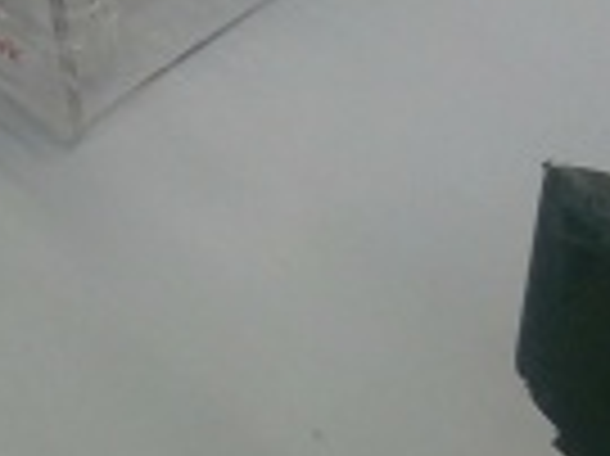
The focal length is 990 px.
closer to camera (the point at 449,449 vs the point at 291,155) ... point at 449,449
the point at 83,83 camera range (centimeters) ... 24.1
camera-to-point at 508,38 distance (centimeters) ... 28.4
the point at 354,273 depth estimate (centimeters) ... 22.8
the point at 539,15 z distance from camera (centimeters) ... 29.2
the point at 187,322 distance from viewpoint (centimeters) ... 21.5
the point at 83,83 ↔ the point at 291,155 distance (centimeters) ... 5.5
